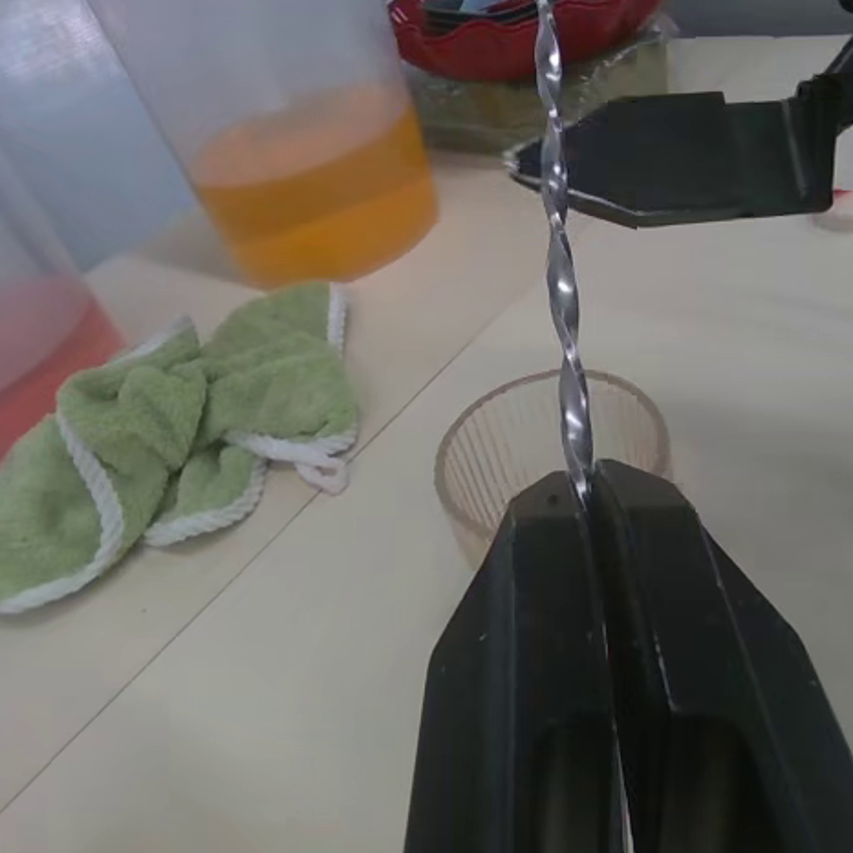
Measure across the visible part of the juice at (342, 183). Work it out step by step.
Physical size ≈ 14.3 cm
Opposite edges: (218, 228), (424, 155)
Size in pixels = √((424 − 218)² + (228 − 155)²) = 219 px
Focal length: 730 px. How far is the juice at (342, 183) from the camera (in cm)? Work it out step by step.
Distance = focal length × physical size ÷ size in pixels = 730 × 14.3 ÷ 219 = 47.7 cm
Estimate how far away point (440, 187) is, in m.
0.564
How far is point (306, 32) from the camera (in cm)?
39.5
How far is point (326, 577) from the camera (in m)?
0.312
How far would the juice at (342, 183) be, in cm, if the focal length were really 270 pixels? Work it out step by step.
Distance = focal length × physical size ÷ size in pixels = 270 × 14.3 ÷ 219 = 17.6 cm
